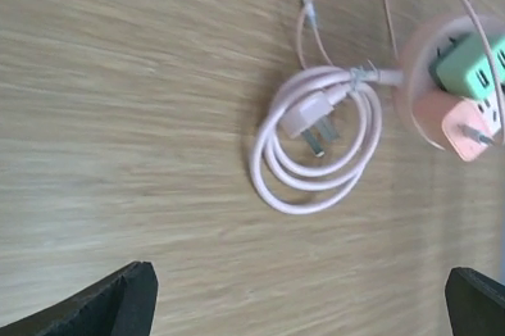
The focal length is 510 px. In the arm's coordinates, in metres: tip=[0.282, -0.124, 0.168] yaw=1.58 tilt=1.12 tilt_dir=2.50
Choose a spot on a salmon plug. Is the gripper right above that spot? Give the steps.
Salmon plug: pixel (464, 126)
Going straight down, the gripper lands at: (51, 233)
Error right in the picture: about 0.213 m
Error up in the picture: about 0.059 m
Picture right, in the arm's axes = (cos(yaw), sin(yaw)) = (cos(1.58), sin(1.58)) = (-0.009, 1.000)
Picture up, in the arm's axes = (-sin(yaw), cos(yaw)) = (-1.000, -0.009)
Move = error right * picture right + error up * picture up = 0.213 * (-0.009, 1.000) + 0.059 * (-1.000, -0.009) = (-0.061, 0.212) m
Target = tip + move = (0.282, -0.124) + (-0.061, 0.212) = (0.221, 0.088) m
Distance to move = sqrt((-0.061)^2 + 0.212^2) = 0.221 m
Lined up (within 0.02 m)? 0.221 >= 0.02, so no
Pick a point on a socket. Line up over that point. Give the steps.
Socket: pixel (492, 114)
Going straight down, the gripper lands at: (51, 233)
Error right in the picture: about 0.261 m
Error up in the picture: about 0.071 m
Picture right, in the arm's axes = (cos(yaw), sin(yaw)) = (cos(1.58), sin(1.58)) = (-0.009, 1.000)
Picture up, in the arm's axes = (-sin(yaw), cos(yaw)) = (-1.000, -0.009)
Move = error right * picture right + error up * picture up = 0.261 * (-0.009, 1.000) + 0.071 * (-1.000, -0.009) = (-0.073, 0.260) m
Target = tip + move = (0.282, -0.124) + (-0.073, 0.260) = (0.209, 0.136) m
Distance to move = sqrt((-0.073)^2 + 0.260^2) = 0.270 m
Lined up to begin with (within 0.02 m)? 0.270 >= 0.02, so no
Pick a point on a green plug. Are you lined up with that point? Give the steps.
Green plug: pixel (480, 62)
Going straight down, the gripper lands at: (51, 233)
Error right in the picture: about 0.205 m
Error up in the picture: about 0.098 m
Picture right, in the arm's axes = (cos(yaw), sin(yaw)) = (cos(1.58), sin(1.58)) = (-0.009, 1.000)
Picture up, in the arm's axes = (-sin(yaw), cos(yaw)) = (-1.000, -0.009)
Move = error right * picture right + error up * picture up = 0.205 * (-0.009, 1.000) + 0.098 * (-1.000, -0.009) = (-0.100, 0.204) m
Target = tip + move = (0.282, -0.124) + (-0.100, 0.204) = (0.182, 0.080) m
Distance to move = sqrt((-0.100)^2 + 0.204^2) = 0.227 m
Lined up (within 0.02 m)? 0.227 >= 0.02, so no
